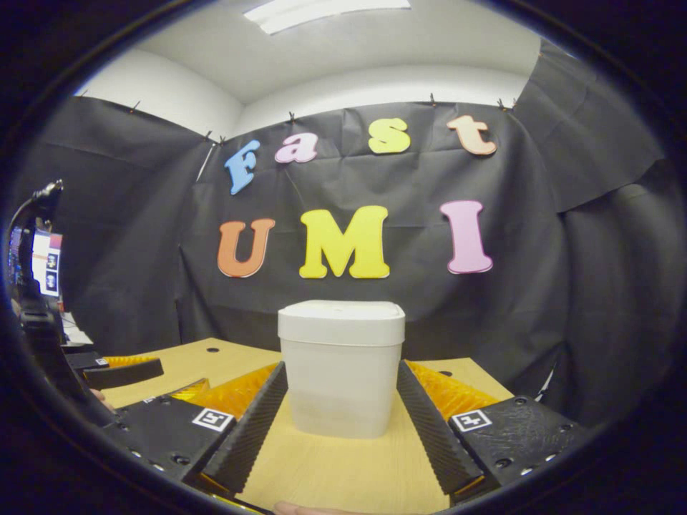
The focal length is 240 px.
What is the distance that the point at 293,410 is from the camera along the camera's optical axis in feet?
1.037

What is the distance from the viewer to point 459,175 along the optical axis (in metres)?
0.792

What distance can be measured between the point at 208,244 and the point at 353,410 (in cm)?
108.2

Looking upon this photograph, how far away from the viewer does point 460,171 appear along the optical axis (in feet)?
2.592

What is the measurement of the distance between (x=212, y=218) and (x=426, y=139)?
115.2 cm

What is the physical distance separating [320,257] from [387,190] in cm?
41.1

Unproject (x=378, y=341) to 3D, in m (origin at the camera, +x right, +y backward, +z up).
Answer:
(0.049, -0.300, -0.134)

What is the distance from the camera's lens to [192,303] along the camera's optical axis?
977 millimetres

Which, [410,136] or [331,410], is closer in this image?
[331,410]

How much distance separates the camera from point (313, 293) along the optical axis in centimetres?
90.4

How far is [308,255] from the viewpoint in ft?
3.010

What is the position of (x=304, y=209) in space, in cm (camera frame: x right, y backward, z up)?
(-16.7, -95.0, 23.2)

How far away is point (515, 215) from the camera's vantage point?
27.15 inches

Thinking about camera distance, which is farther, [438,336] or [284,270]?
[284,270]

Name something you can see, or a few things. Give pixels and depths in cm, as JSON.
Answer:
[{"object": "bin", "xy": [341, 389], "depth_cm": 30.2}]

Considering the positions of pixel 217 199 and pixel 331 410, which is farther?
pixel 217 199

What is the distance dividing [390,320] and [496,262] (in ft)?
2.112

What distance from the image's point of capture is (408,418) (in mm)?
376
